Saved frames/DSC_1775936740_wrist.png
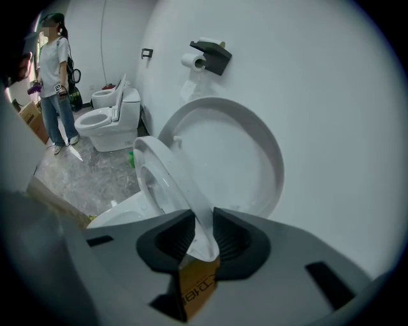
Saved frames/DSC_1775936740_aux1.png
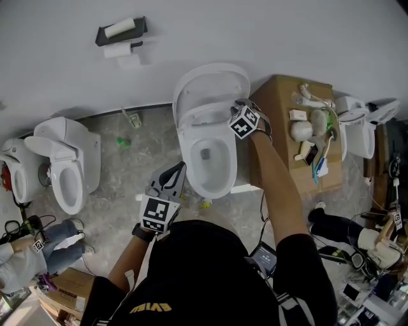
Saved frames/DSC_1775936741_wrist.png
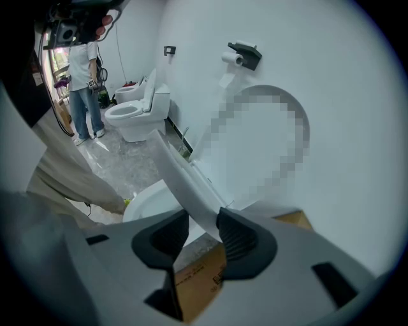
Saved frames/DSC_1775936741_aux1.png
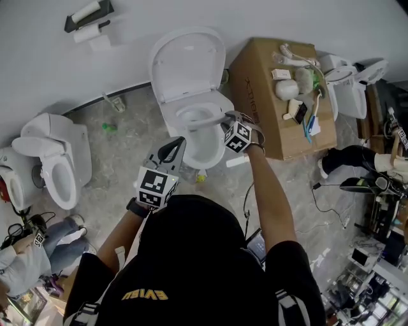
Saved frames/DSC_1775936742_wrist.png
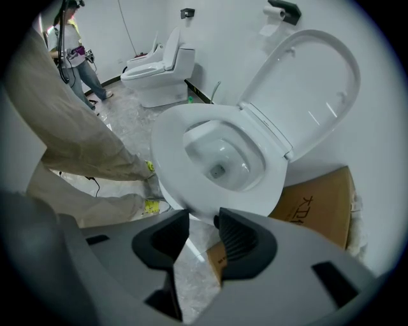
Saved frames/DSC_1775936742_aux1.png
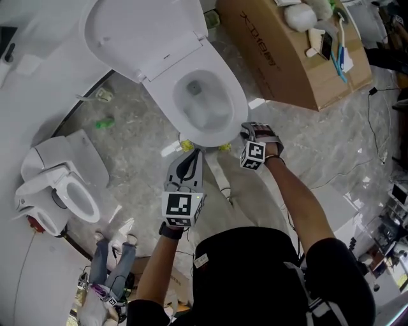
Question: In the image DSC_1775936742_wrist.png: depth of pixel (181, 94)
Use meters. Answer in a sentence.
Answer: That's 0.989 m.

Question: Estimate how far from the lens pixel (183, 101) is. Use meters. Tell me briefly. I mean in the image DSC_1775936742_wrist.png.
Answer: Looks like 1.068 m.

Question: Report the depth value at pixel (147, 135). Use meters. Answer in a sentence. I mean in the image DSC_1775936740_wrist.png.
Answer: I'd say 1.256 m.

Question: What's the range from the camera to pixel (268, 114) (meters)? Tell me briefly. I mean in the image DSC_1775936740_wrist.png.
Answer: Roughly 0.239 m from the viewpoint.

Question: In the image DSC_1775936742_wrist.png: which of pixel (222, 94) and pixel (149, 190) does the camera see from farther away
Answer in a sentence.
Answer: It's pixel (222, 94).

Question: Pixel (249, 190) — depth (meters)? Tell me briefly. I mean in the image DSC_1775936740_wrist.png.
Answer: Estimated at 0.181 m.

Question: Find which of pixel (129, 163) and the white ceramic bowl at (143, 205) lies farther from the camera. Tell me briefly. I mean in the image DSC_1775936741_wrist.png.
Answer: Probably pixel (129, 163).

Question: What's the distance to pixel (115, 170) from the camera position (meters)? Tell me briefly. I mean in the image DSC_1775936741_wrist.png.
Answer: About 0.800 m from the camera.

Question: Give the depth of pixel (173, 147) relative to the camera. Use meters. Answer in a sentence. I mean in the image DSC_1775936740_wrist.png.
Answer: Its depth is about 0.291 m.

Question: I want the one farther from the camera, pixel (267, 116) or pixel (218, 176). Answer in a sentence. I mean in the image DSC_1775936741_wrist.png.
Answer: The farther one is pixel (218, 176).

